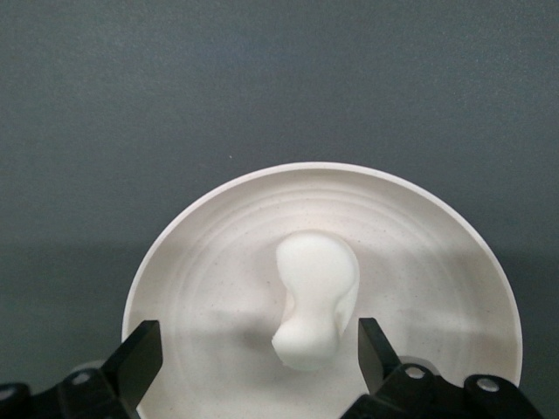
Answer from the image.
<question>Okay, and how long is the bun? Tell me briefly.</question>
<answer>The object referred to as the bun is roughly 7.5 cm long.</answer>
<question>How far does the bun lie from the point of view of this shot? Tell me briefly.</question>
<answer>From the viewpoint of this photo, the bun is 17.7 cm away.</answer>
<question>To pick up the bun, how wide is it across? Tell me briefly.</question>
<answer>The bun measures 3.7 cm across.</answer>
